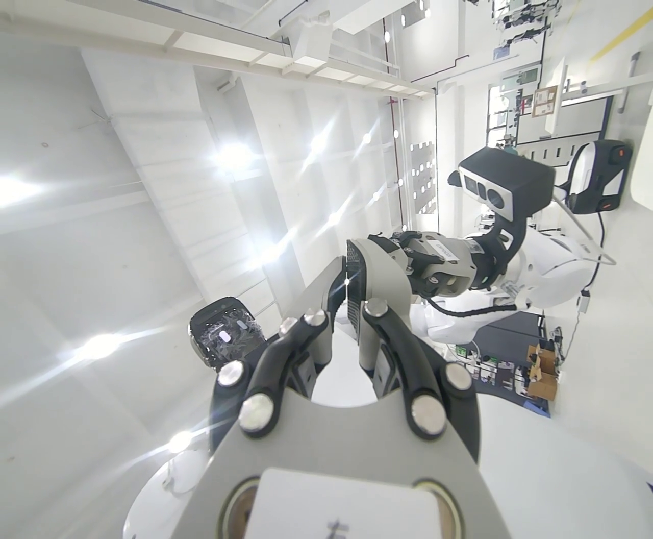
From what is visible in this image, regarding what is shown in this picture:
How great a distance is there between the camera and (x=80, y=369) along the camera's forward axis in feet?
10.609

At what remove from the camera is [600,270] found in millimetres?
2393

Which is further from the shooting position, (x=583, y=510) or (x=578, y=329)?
(x=578, y=329)

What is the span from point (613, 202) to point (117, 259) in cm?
613.3

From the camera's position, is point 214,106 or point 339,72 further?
point 339,72

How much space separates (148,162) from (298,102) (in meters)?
3.144

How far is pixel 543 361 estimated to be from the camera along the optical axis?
3662mm

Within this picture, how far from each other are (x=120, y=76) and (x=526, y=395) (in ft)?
26.162

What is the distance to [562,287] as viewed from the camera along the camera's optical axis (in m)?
0.262

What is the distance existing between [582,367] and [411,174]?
6215 mm

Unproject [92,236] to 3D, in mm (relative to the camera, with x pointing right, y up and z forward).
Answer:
(-3635, 220, 3257)

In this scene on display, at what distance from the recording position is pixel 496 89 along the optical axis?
5.496m

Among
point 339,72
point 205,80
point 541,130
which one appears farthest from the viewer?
point 339,72

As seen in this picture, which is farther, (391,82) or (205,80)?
(391,82)

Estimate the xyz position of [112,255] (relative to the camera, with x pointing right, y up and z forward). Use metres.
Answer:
(-3.527, -0.060, 3.437)

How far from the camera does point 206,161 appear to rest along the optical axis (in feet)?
13.053

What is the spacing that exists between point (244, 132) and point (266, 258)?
262.8 cm

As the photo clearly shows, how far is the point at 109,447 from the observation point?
11.374ft

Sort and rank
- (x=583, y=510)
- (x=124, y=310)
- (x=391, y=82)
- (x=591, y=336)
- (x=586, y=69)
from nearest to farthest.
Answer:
1. (x=583, y=510)
2. (x=591, y=336)
3. (x=586, y=69)
4. (x=124, y=310)
5. (x=391, y=82)

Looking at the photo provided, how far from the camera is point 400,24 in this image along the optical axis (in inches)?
237.53

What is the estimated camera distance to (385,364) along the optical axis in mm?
78

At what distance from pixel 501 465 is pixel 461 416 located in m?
0.325

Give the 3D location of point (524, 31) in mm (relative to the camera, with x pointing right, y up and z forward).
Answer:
(3792, 4682, 4818)
